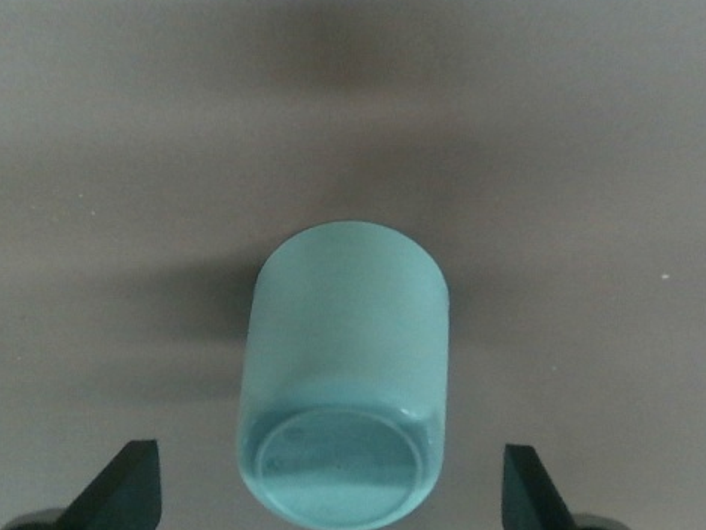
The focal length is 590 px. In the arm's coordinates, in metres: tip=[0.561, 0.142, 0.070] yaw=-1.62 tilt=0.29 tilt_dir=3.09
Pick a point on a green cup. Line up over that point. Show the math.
Green cup: pixel (346, 372)
Going straight down, the gripper lands at: (337, 458)
Offset right in the image ≈ 0.004 m
Offset up in the image ≈ 0.030 m
Image right, in the arm's axes = (cos(yaw), sin(yaw)) = (cos(-1.62), sin(-1.62)) = (-0.049, -0.999)
Image up, in the arm's axes = (-sin(yaw), cos(yaw)) = (0.999, -0.049)
Move = offset right · image right + offset up · image up = 0.004 · (-0.049, -0.999) + 0.030 · (0.999, -0.049) = (0.030, -0.005) m
Target = tip + move = (0.561, 0.142) + (0.030, -0.005) = (0.591, 0.137) m
Length of the move = √(0.030² + (-0.005)²) = 0.030 m
Lined up before moving (within 0.02 m)? 0.030 ≥ 0.02, so no
